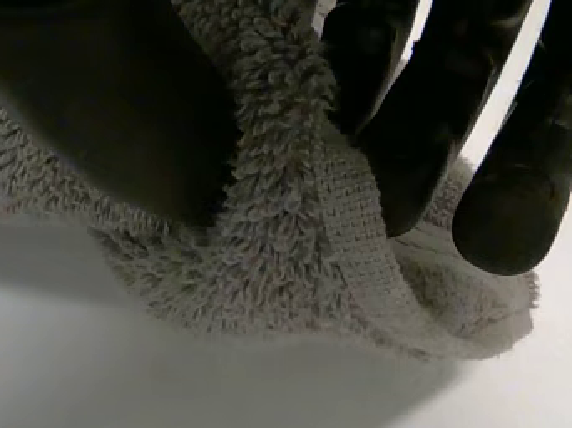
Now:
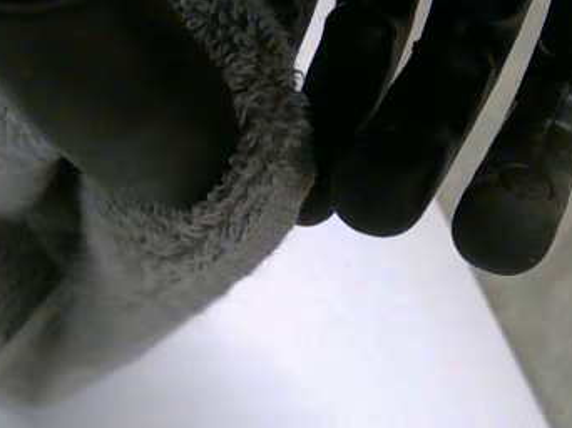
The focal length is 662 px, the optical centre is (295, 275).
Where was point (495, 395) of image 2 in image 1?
out of view
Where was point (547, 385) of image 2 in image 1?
out of view
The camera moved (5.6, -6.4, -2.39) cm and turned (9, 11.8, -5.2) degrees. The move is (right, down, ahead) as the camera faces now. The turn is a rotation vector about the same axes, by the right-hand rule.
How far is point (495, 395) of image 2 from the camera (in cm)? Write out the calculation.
In image 1: out of view, so can't triangulate
Estimated depth ≈ 62.5 cm
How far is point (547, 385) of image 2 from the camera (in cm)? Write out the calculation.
In image 1: out of view, so can't triangulate
Estimated depth ≈ 67.5 cm
